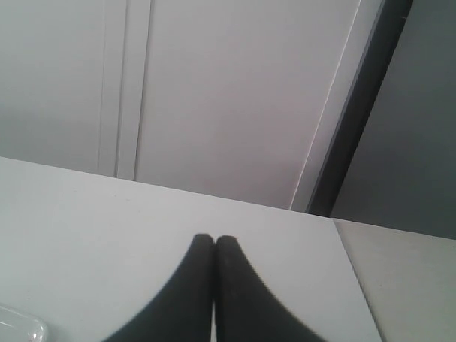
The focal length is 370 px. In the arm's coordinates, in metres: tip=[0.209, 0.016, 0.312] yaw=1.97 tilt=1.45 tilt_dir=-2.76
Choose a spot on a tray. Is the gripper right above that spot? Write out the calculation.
Tray: at (20, 334)
Going straight down, the gripper lands: below the image
Error right in the image: about -0.177 m
Error up in the image: about 0.200 m
Image right, in the arm's axes = (cos(yaw), sin(yaw)) = (cos(1.97), sin(1.97)) = (-0.389, 0.921)
Image up, in the arm's axes = (-sin(yaw), cos(yaw)) = (-0.921, -0.389)
Move = error right * image right + error up * image up = -0.177 * (-0.389, 0.921) + 0.200 * (-0.921, -0.389) = (-0.115, -0.241) m
New position = tip + move = (0.209, 0.016) + (-0.115, -0.241) = (0.094, -0.225) m
Length of the move = sqrt((-0.115)^2 + (-0.241)^2) = 0.267 m
Lined up (within 0.02 m)? 0.267 >= 0.02, so no
